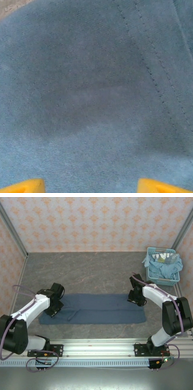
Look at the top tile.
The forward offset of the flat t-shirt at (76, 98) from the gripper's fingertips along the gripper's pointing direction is 0.03 m.
